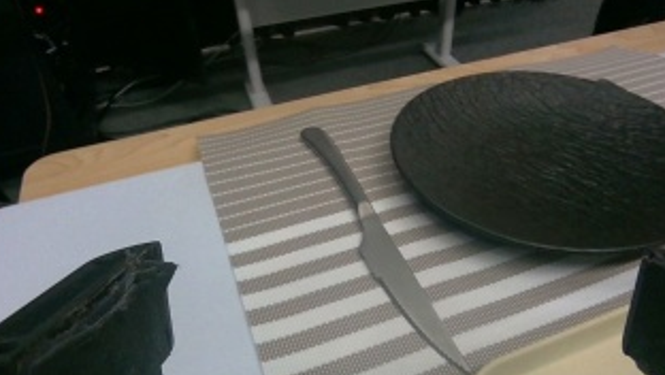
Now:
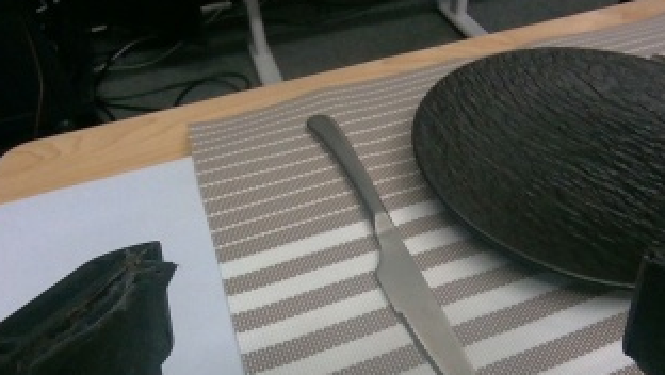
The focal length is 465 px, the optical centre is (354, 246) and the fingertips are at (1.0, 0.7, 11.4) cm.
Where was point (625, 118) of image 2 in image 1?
[571, 127]
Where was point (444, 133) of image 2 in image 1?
[417, 138]
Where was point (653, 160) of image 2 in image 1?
[593, 160]
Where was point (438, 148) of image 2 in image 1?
[412, 150]
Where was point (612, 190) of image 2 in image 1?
[558, 183]
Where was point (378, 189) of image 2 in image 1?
[361, 185]
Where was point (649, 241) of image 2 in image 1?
[586, 220]
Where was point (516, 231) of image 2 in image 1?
[480, 213]
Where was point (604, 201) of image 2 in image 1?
[551, 191]
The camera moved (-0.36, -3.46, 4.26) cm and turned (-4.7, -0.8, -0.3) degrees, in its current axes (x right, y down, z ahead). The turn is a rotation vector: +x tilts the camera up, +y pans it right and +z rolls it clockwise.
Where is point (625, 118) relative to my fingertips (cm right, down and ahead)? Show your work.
Match in image 1: (571, 127)
Lens distortion: small
With the camera's turn undone = (571, 127) rotated by (4.7, 0.8, 0.3) degrees = (585, 86)
Parallax in x = 585 - 625 = -40 px
Pixels from centre = 585 - 354 = 231 px
Depth = (focal length · move right - pixels from centre · move ahead) / parallax = (465 · (-0.36) - 231 · 4.26) / (-40) = (-167.4 - 984.06) / (-40) = -1151.46 / (-40) = 28.8 cm
Right of the camera ≈ 17.0 cm
Down from the camera ≈ -8.0 cm
From the fingertips = (right, down, depth) - fingertips = (17.0, -8.0, 28.8) - (1.0, 0.7, 11.4) = (16.0, -8.7, 17.4) cm
Between the fingers? no
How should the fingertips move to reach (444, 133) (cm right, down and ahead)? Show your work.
Match in image 1: (417, 138)
Lens distortion: small
With the camera's turn undone = (417, 138) rotated by (4.7, 0.8, 0.3) degrees = (426, 97)
Parallax in y = 97 - 133 = -36 px
Pixels from centre = 97 - 246 = -149 px
Depth = (focal length · move down - pixels from centre · move ahead) / parallax = (465 · (-3.46) - (-149) · 4.26) / (-36) = (-1608.9 - (-634.74)) / (-36) = -974.16 / (-36) = 27.1 cm
Right of the camera = (x - centre x) · depth / focal length = (444 - 354) · 27.1 / 465 = 5.2 cm
Down from the camera = (y - centre y) · depth / focal length = (133 - 246) · 27.1 / 465 = -6.6 cm
From the fingertips = (right, down, depth) - fingertips = (5.2, -6.6, 27.1) - (1.0, 0.7, 11.4) = (4.2, -7.3, 15.7) cm
Between the fingers? no
